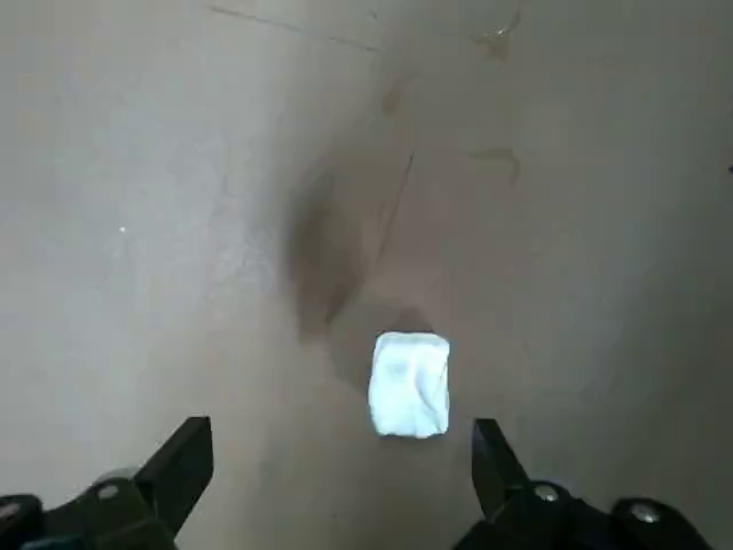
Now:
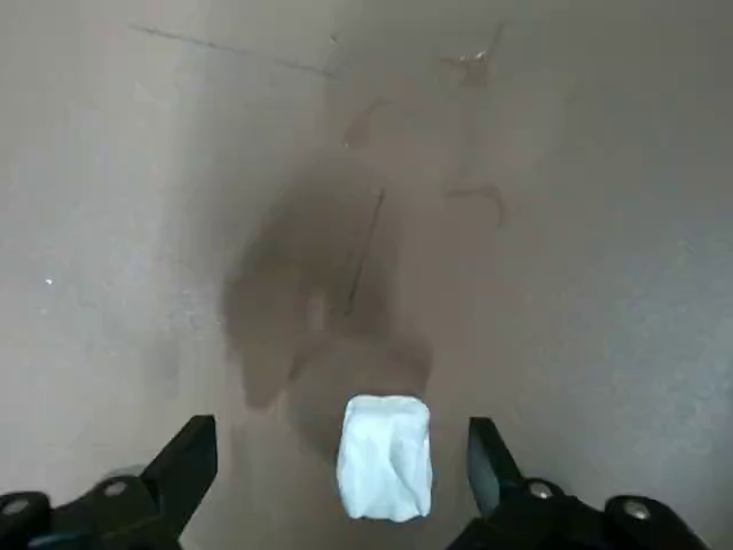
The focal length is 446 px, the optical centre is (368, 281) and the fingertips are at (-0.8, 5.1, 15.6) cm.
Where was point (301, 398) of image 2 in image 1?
[339, 334]
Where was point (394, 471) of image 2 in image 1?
[418, 394]
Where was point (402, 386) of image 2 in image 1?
[425, 323]
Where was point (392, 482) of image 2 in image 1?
[416, 404]
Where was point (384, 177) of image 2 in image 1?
[414, 140]
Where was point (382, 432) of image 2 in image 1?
[409, 360]
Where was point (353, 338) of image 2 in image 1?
[384, 280]
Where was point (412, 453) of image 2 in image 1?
[434, 379]
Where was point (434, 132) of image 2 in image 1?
[459, 101]
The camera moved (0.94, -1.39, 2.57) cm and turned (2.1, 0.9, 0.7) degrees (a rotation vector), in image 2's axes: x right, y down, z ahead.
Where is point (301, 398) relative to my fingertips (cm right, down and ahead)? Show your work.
Match in image 1: (339, 334)
Lens distortion: small
With the camera's turn undone = (339, 334) rotated by (-2.1, -0.9, -0.7) degrees = (333, 351)
Parallax in y = 351 − 398 = -47 px
Pixels from centre = 351 − 281 = 70 px
Depth = (focal length × move down − pixels from centre × move ahead) ÷ parallax = (446 × (-1.39) − 70 × 2.57) ÷ (-47) = (-619.94 − 179.9) ÷ (-47) = -799.84 ÷ (-47) = 17.0 cm
Right of the camera = (x − centre x) × depth ÷ focal length = (301 − 368) × 17.0 ÷ 446 = -2.6 cm
Down from the camera = (y − centre y) × depth ÷ focal length = (398 − 281) × 17.0 ÷ 446 = 4.5 cm
Offset = (right, down, depth) − fingertips = (-2.6, 4.5, 17.0) − (-0.8, 5.1, 15.6) = (-1.8, -0.6, 1.4) cm
Between the fingers? maybe
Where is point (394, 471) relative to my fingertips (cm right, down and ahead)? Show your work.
Match in image 1: (418, 394)
Lens distortion: small
With the camera's turn undone = (418, 394) rotated by (-2.1, -0.9, -0.7) degrees = (413, 411)
Parallax in y = 411 − 471 = -60 px
Pixels from centre = 411 − 281 = 130 px
Depth = (focal length × move down − pixels from centre × move ahead) ÷ parallax = (446 × (-1.39) − 130 × 2.57) ÷ (-60) = (-619.94 − 334.1) ÷ (-60) = -954.04 ÷ (-60) = 15.9 cm
Right of the camera = (x − centre x) × depth ÷ focal length = (394 − 368) × 15.9 ÷ 446 = 0.9 cm
Down from the camera = (y − centre y) × depth ÷ focal length = (471 − 281) × 15.9 ÷ 446 = 6.8 cm
Offset = (right, down, depth) − fingertips = (0.9, 6.8, 15.9) − (-0.8, 5.1, 15.6) = (1.7, 1.7, 0.3) cm
Between the fingers? maybe
